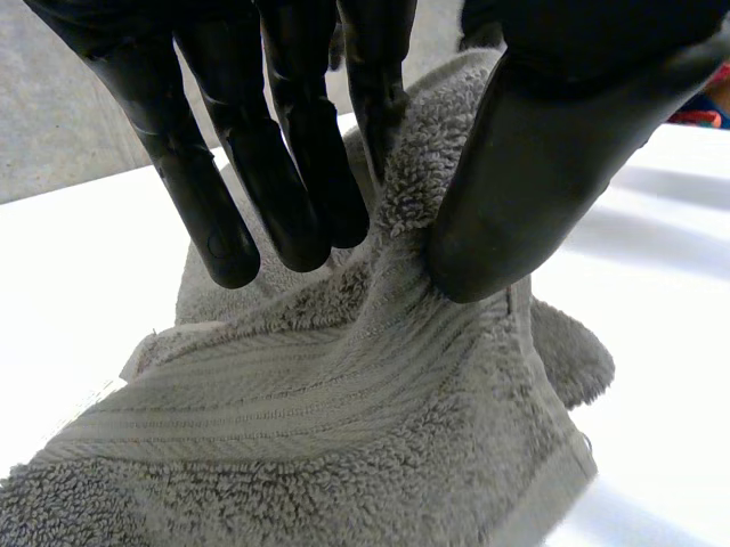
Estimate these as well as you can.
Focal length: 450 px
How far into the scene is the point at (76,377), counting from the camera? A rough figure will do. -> 29 cm
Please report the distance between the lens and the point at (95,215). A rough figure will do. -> 56 cm
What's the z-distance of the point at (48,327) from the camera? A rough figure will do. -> 35 cm
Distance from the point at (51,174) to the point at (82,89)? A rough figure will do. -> 14 cm
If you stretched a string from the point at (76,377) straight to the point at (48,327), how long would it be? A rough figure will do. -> 8 cm
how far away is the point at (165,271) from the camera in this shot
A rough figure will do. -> 41 cm
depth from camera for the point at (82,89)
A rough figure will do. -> 66 cm
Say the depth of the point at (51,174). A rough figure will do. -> 68 cm
